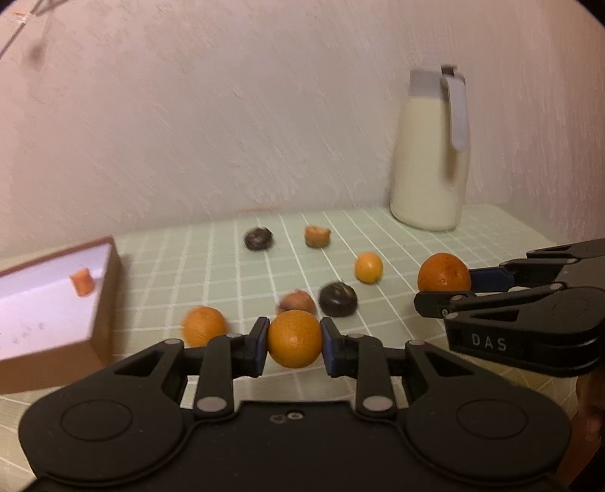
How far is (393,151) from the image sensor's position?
0.50 meters

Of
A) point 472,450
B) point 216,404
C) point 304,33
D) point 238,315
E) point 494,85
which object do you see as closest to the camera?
point 472,450

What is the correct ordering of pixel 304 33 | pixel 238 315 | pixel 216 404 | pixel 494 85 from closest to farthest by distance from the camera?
pixel 216 404
pixel 238 315
pixel 304 33
pixel 494 85

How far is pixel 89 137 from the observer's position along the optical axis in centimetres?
35.8

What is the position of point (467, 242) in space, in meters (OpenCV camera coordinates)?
(0.279, -0.022, 0.403)

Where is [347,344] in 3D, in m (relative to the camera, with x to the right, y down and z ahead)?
(0.020, 0.036, 0.110)

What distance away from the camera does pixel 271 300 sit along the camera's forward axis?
29.2 cm

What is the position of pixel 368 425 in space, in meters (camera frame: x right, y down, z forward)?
(0.016, 0.038, 0.054)

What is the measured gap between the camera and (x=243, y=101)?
40.4 cm

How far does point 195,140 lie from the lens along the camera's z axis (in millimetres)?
417

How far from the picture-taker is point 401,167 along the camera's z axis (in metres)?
0.43

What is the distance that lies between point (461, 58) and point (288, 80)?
15.32 inches

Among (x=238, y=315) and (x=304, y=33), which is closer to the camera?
(x=238, y=315)

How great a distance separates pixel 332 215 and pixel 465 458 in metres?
0.46

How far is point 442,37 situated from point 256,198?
0.52m

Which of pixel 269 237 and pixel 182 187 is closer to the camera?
pixel 269 237

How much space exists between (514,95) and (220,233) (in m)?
0.77

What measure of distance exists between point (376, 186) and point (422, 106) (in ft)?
0.65

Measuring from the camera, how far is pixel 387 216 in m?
0.49

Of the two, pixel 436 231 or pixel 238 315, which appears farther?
pixel 436 231

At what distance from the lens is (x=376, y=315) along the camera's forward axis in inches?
10.62

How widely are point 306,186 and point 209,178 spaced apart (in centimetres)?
17.3

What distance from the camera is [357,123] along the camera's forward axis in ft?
1.51
